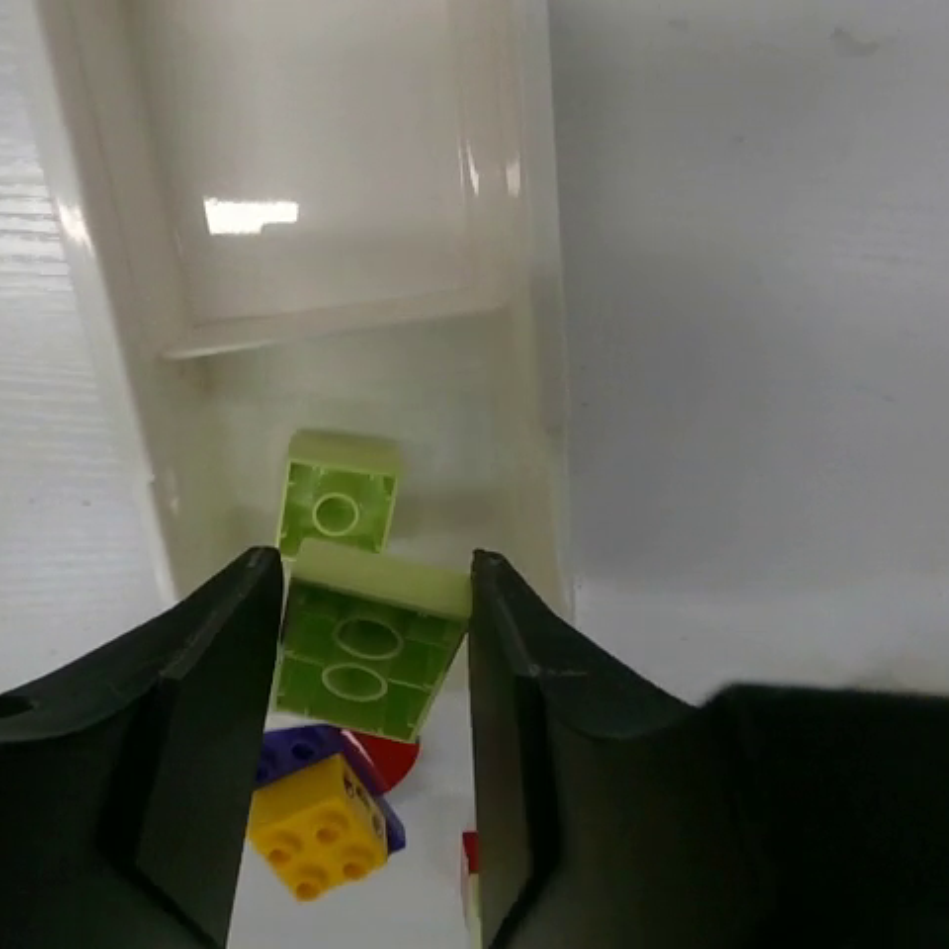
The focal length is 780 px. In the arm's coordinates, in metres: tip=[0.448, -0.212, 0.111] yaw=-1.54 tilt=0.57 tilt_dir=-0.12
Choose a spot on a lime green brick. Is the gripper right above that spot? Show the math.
Lime green brick: at (341, 475)
Where the gripper would land: (360, 568)
Offset right in the image: about -0.002 m
Offset up in the image: about -0.004 m
Image right, in the arm's axes = (cos(yaw), sin(yaw)) = (cos(-1.54), sin(-1.54)) = (0.031, -1.000)
Image up, in the arm's axes = (-sin(yaw), cos(yaw)) = (1.000, 0.031)
Move = offset right * image right + offset up * image up = -0.002 * (0.031, -1.000) + (-0.004) * (1.000, 0.031) = (-0.004, 0.002) m
Target = tip + move = (0.448, -0.212) + (-0.004, 0.002) = (0.444, -0.210) m
Length of the move = sqrt((-0.004)^2 + 0.002^2) = 0.004 m
Lined up (within 0.02 m)? 0.004 < 0.02, so yes
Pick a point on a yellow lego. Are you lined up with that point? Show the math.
Yellow lego: at (319, 829)
Where the gripper would land: (360, 568)
Offset right in the image: about -0.011 m
Offset up in the image: about -0.108 m
Image right, in the arm's axes = (cos(yaw), sin(yaw)) = (cos(-1.54), sin(-1.54)) = (0.031, -1.000)
Image up, in the arm's axes = (-sin(yaw), cos(yaw)) = (1.000, 0.031)
Move = offset right * image right + offset up * image up = -0.011 * (0.031, -1.000) + (-0.108) * (1.000, 0.031) = (-0.108, 0.008) m
Target = tip + move = (0.448, -0.212) + (-0.108, 0.008) = (0.340, -0.204) m
Length of the move = sqrt((-0.108)^2 + 0.008^2) = 0.108 m
Lined up (within 0.02 m)? 0.108 >= 0.02, so no
